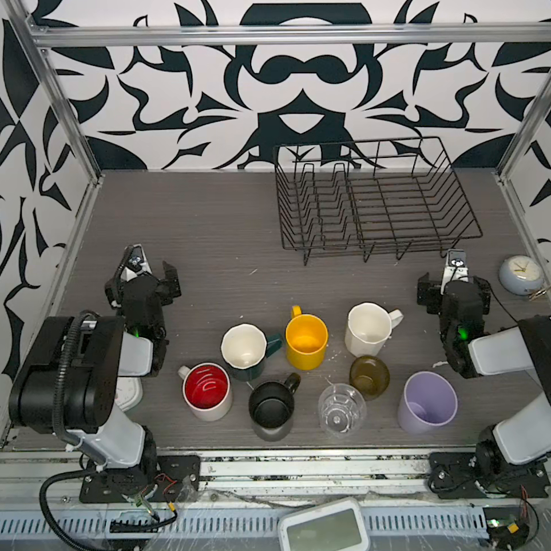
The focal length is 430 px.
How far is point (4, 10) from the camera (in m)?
0.894
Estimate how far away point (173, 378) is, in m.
0.846
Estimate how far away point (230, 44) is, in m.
0.995
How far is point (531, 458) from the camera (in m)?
0.610
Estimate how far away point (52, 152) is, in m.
1.074
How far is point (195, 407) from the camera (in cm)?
75.9
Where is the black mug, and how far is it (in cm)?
(272, 404), 82.7 cm
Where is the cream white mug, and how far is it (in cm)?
(369, 325), 88.8 cm
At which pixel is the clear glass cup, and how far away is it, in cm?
(343, 407), 83.0 cm
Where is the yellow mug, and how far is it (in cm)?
(306, 337), 90.2 cm
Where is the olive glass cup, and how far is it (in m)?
(370, 376), 0.859 m
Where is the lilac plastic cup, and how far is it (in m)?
(431, 402), 0.795 m
